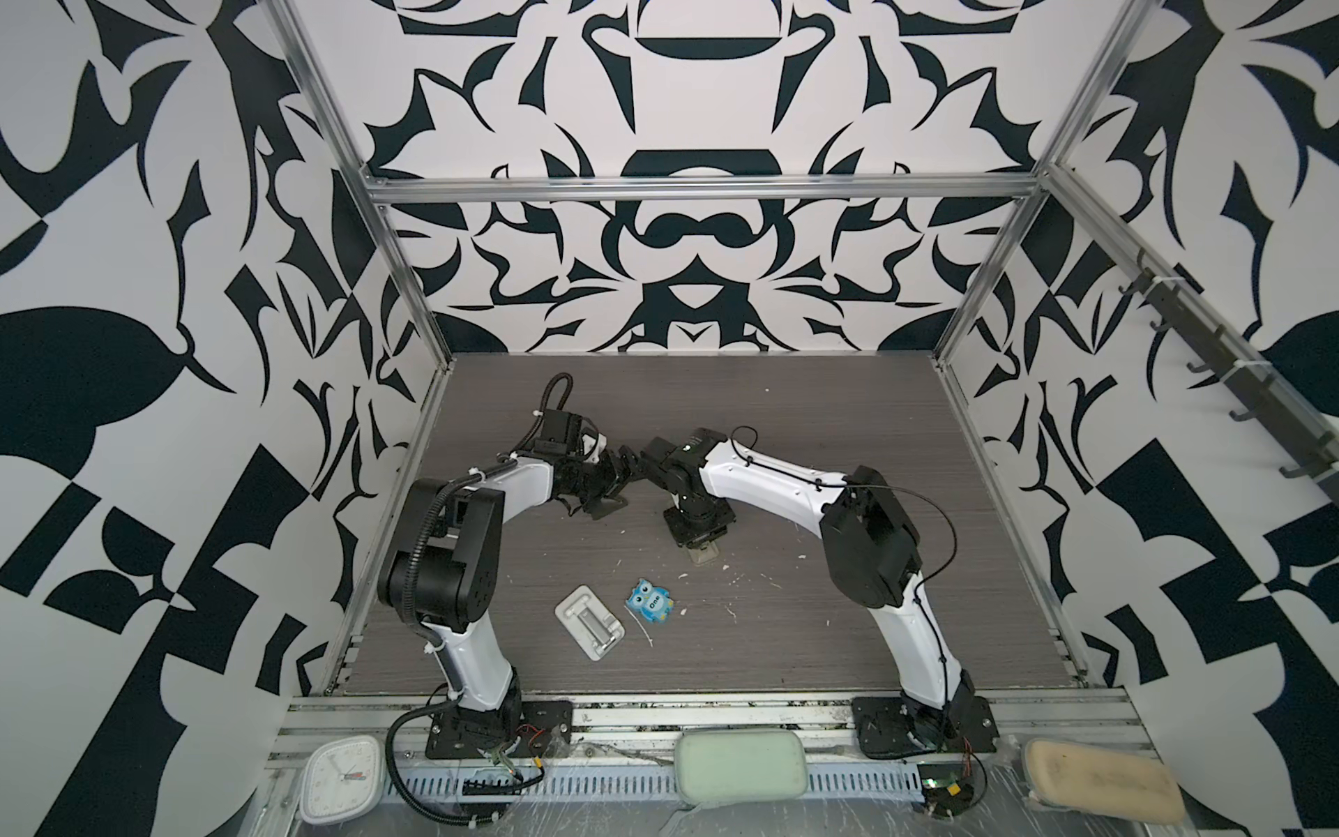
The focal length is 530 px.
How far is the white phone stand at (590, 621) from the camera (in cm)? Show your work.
Real span ~ 12.0 cm
Opposite edges: (566, 593), (614, 649)
Span in pixels = sqrt((614 - 566)**2 + (649 - 593)**2) = 74 px
Depth = focal length * real span / span in pixels = 530 * 12.0 / 74 = 85.9 cm
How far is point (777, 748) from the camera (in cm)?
69.9
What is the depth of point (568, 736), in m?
0.74
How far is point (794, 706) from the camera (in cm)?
78.4
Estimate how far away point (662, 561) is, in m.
0.92
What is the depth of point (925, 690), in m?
0.63
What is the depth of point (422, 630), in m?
0.53
